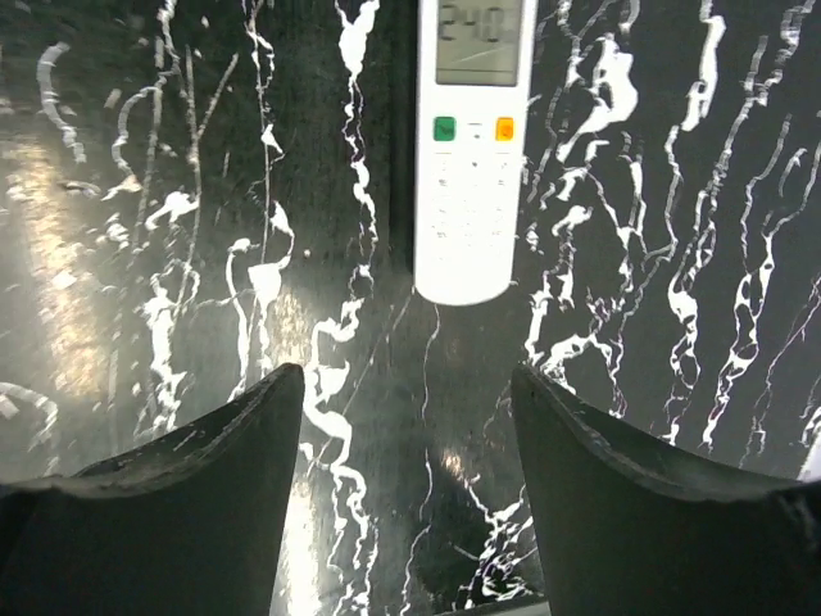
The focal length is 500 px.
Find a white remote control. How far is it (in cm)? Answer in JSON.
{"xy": [475, 41], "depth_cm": 19.7}
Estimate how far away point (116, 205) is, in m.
0.20
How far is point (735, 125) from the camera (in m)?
0.27
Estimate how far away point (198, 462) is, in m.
0.08
